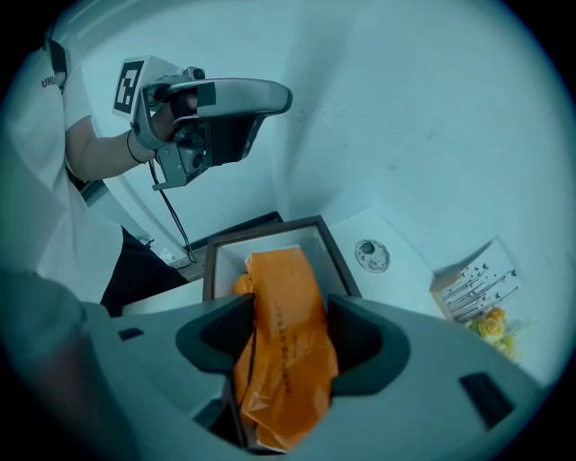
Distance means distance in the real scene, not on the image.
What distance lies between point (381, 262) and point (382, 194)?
0.457 ft

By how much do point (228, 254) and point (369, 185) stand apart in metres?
0.302

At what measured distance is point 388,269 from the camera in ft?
0.657

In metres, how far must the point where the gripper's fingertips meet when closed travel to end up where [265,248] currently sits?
0.056

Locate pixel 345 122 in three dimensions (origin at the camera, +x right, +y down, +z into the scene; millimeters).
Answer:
(121, -244, 251)

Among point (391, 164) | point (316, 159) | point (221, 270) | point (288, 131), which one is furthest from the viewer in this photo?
point (288, 131)

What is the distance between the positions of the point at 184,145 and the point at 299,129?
1.386 feet

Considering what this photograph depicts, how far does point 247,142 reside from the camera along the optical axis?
0.491 ft

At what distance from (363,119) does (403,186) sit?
157 mm

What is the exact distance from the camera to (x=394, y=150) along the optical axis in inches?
7.39

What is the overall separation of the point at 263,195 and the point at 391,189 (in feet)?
2.989

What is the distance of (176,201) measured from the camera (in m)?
0.782

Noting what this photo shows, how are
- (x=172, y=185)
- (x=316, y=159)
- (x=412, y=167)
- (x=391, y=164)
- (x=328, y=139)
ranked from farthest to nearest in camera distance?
1. (x=316, y=159)
2. (x=328, y=139)
3. (x=391, y=164)
4. (x=412, y=167)
5. (x=172, y=185)

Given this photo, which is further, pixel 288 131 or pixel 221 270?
pixel 288 131

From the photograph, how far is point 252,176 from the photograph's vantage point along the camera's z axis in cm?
87.0

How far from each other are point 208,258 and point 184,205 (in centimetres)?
102.2

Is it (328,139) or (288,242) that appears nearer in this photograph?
(288,242)

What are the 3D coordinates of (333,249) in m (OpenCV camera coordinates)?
(0.038, 0.019, 0.121)

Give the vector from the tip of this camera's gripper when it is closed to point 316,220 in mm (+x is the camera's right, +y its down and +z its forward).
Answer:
(34, -63, 40)

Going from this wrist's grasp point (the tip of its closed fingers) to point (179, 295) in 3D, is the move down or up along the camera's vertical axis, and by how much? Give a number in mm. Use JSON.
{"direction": "down", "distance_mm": 70}

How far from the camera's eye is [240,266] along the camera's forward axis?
150 millimetres

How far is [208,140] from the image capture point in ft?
0.443

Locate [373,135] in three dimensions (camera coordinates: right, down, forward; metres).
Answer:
(0.160, -0.182, 0.210)

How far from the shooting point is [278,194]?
933mm

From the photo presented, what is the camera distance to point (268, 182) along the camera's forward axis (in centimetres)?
94.3

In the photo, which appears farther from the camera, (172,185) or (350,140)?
(350,140)

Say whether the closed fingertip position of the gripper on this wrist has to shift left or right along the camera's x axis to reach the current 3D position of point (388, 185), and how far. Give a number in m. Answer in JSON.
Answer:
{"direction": "right", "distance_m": 0.197}
